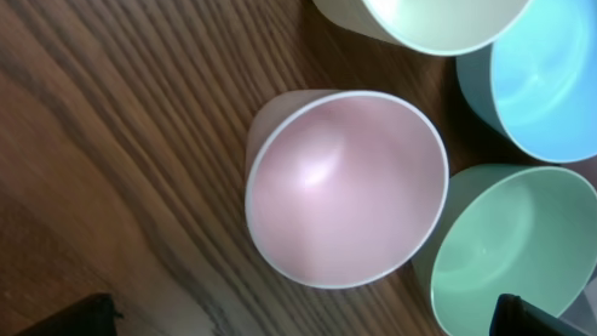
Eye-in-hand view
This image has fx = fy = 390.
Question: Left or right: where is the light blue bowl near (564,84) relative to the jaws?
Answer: Right.

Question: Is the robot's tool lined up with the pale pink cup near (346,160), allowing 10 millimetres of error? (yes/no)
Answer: No.

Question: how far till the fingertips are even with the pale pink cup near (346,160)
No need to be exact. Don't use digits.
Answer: One hundred twenty-nine millimetres.

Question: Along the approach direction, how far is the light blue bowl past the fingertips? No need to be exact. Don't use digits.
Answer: One hundred seventy-eight millimetres.

